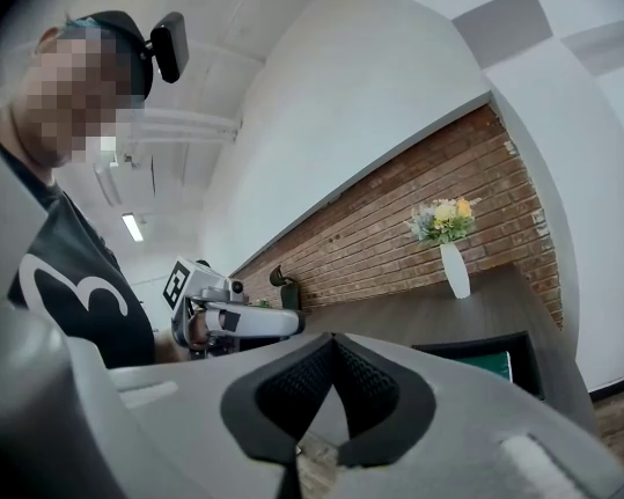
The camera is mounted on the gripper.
**Question:** what is distance of the point at x=489, y=310 to the camera
**Answer:** ~12.6 inches

**Question:** Tell me how far into the scene the point at x=337, y=171 sits, measured from the camera.
**Answer:** ~33.9 inches

**Question:** what's the gap in depth from the point at x=189, y=266 to the point at x=287, y=292
**Answer:** ~52.4 inches

